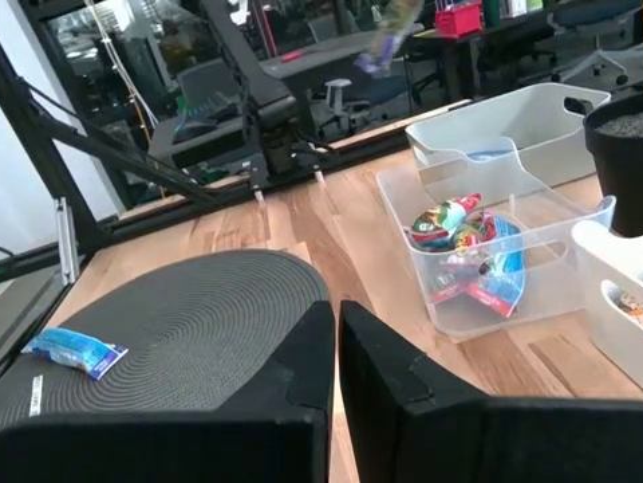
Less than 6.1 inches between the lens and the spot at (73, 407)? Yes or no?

no

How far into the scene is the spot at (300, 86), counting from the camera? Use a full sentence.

Seen from the camera, the spot at (300, 86) lies at a depth of 43.5 inches.

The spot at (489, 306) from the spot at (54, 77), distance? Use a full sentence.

Measured in 3D, the distance from the spot at (489, 306) to the spot at (54, 77) is 156.1 inches.

